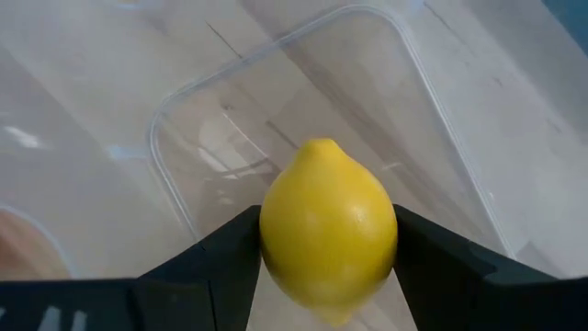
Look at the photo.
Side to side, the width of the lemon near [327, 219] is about 4 centimetres.
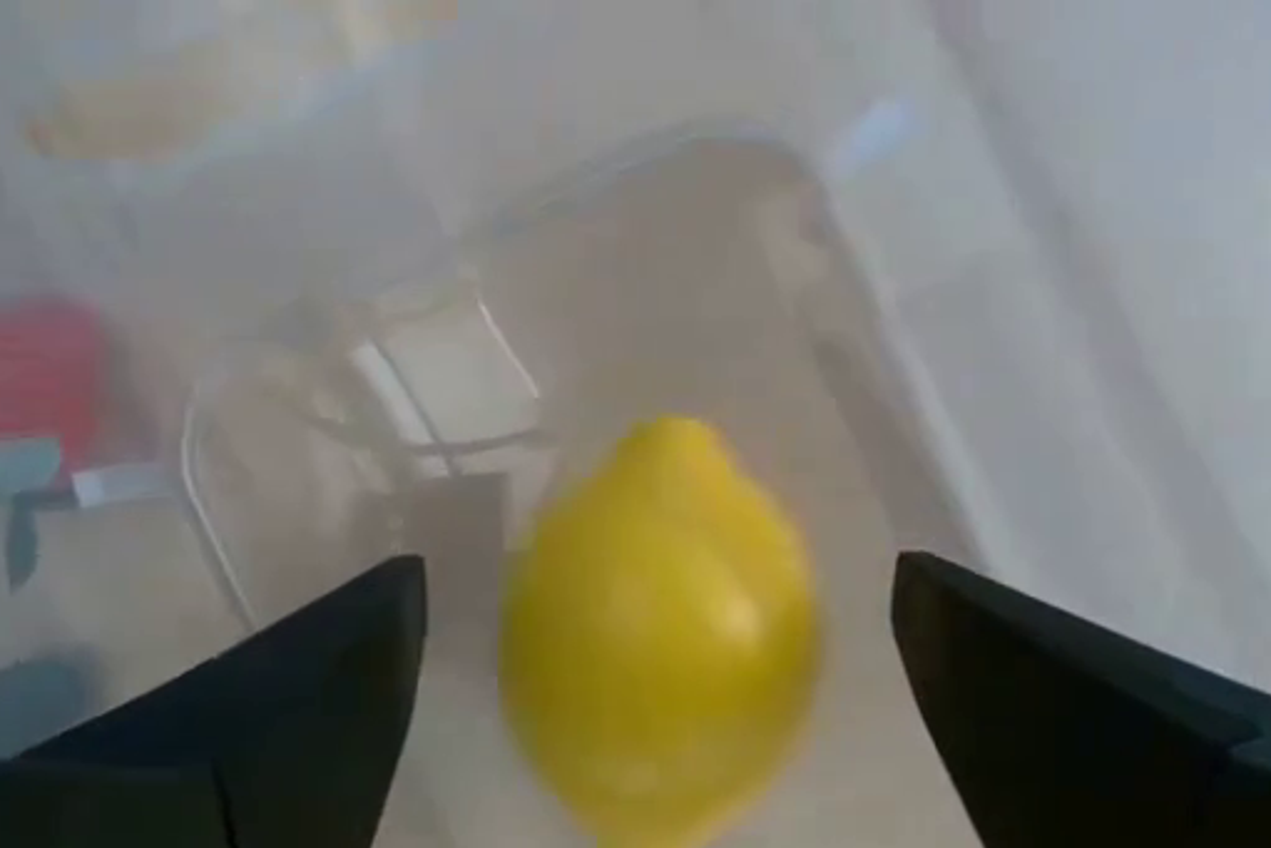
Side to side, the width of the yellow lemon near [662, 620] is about 5 centimetres.
